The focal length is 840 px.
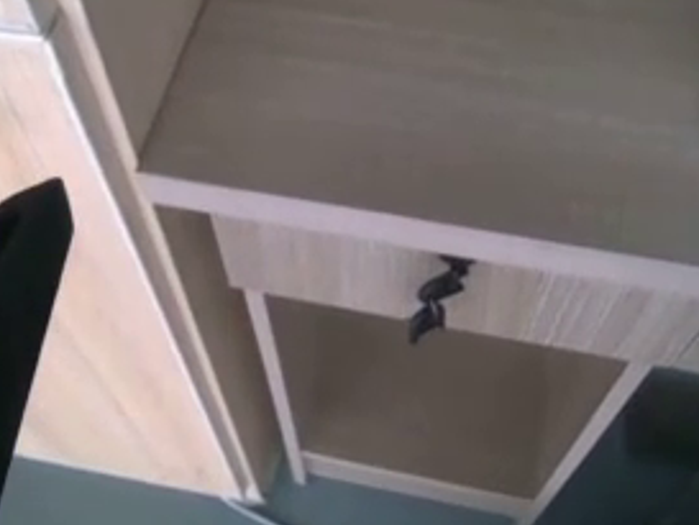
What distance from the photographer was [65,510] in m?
1.098

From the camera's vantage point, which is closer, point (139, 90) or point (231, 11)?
point (139, 90)

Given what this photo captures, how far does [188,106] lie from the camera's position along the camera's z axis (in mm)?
470

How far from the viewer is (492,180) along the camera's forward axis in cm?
44.6

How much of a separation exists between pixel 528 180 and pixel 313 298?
18.0cm

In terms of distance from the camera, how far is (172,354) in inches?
24.80

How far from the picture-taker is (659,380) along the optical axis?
3.792 feet

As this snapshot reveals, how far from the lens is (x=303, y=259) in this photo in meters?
0.519

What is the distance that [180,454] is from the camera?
0.870 metres

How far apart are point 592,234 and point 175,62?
25.0 cm

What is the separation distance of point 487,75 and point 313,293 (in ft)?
0.589

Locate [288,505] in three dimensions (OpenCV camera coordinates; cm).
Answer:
(-7.9, 31.6, 109.4)

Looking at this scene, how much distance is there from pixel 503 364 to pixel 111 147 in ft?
2.342

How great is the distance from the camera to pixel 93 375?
70.8cm

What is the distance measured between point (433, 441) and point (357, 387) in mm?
110

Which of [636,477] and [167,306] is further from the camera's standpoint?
[636,477]

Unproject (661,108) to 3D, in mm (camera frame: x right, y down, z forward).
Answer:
(173, -85, 471)

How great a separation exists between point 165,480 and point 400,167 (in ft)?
2.205

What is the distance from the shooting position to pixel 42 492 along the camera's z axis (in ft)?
3.639

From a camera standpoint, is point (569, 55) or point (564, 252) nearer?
point (564, 252)

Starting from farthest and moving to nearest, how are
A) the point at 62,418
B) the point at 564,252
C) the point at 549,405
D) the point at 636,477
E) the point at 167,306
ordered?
the point at 636,477
the point at 549,405
the point at 62,418
the point at 167,306
the point at 564,252

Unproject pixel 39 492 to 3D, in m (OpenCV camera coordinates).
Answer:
(-0.412, 0.308, 1.109)

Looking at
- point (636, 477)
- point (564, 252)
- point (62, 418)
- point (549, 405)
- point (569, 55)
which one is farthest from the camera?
point (636, 477)
